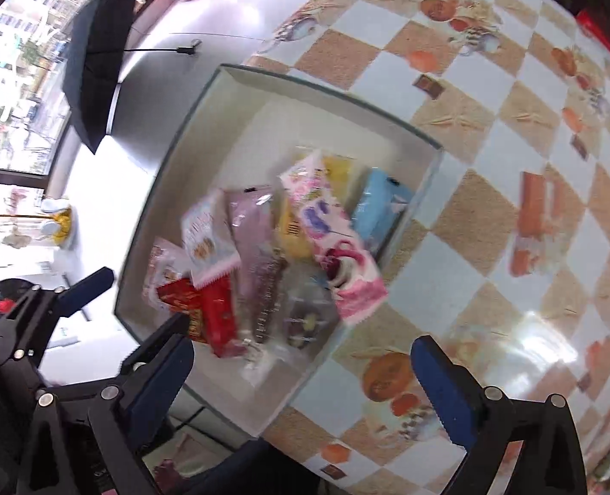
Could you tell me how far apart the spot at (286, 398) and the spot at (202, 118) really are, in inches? roughly 10.7 in
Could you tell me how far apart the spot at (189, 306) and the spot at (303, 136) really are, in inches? roughly 6.9 in
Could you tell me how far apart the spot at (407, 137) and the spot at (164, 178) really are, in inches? roughly 8.4 in
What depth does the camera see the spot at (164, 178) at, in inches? roughly 8.6 in
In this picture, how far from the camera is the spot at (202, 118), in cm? roughly 21.9 cm
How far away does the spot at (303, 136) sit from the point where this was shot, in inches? roughly 8.2 in
